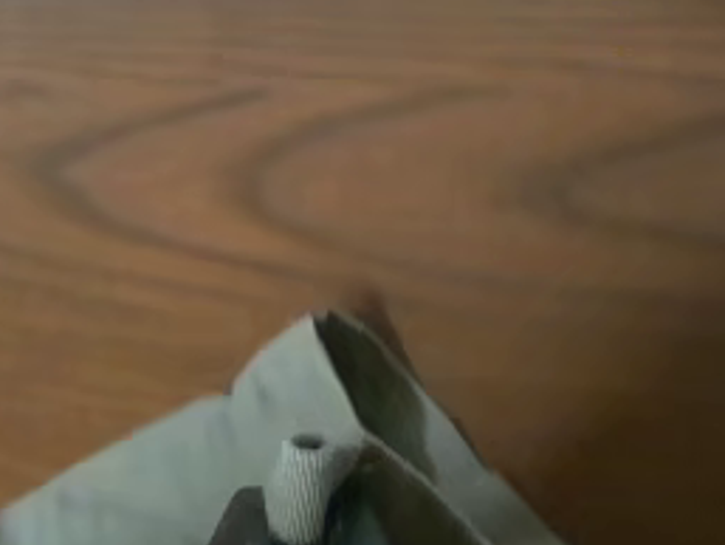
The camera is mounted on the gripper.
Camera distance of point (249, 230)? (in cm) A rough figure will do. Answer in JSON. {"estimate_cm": 32}
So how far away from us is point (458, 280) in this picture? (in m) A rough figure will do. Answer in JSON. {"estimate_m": 0.30}
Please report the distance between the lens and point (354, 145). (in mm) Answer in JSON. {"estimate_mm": 329}
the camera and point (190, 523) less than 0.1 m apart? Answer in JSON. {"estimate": false}
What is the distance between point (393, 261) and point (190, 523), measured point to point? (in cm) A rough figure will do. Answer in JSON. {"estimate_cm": 10}
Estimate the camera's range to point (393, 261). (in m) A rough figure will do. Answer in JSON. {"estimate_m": 0.30}
